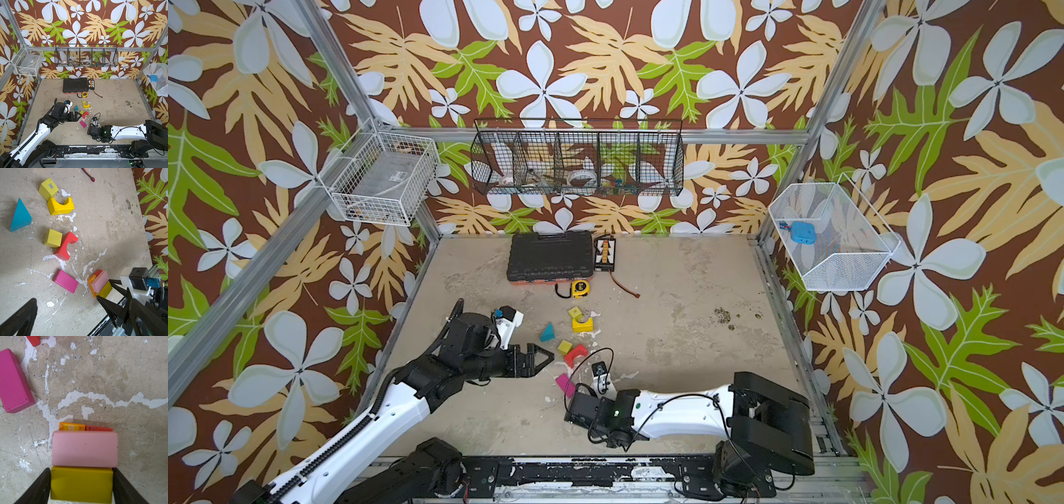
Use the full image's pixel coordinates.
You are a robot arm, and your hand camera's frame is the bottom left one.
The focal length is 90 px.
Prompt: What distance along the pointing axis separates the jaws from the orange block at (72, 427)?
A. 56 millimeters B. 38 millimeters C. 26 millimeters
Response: C

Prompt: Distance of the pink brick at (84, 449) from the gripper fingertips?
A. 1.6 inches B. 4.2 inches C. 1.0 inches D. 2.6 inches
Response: C

